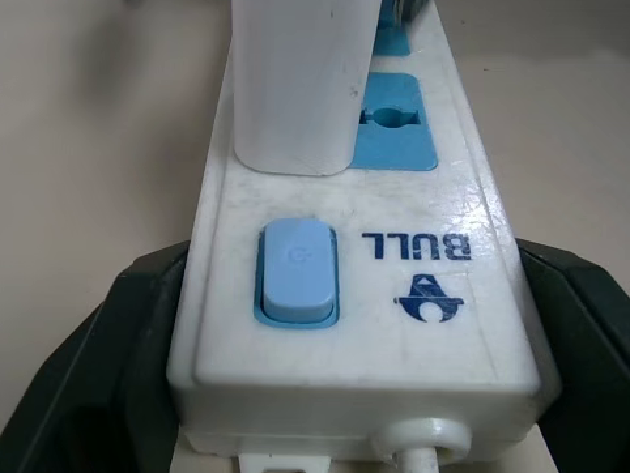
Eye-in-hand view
the spot at x=310, y=281 camera distance: 80 mm
sensor-to-spot at x=438, y=28 distance: 141 mm
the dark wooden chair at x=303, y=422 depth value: no dark wooden chair in this image
dark blue printed logo (x, y): x=420, y=248
